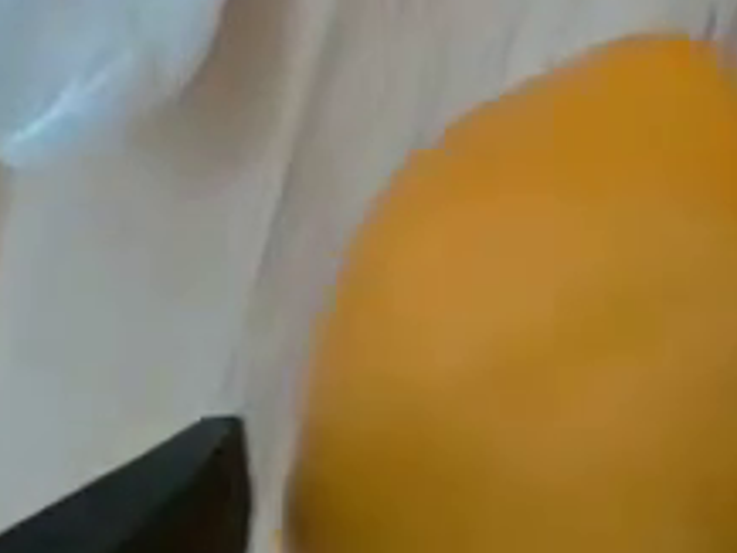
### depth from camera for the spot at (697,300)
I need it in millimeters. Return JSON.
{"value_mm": 90}

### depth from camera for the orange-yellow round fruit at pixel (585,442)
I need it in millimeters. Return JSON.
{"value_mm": 91}

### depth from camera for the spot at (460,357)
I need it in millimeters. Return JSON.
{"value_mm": 94}

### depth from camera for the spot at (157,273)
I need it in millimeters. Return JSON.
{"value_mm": 166}

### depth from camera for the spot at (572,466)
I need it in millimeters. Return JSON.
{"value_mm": 91}

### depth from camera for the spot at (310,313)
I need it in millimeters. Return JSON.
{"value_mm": 158}

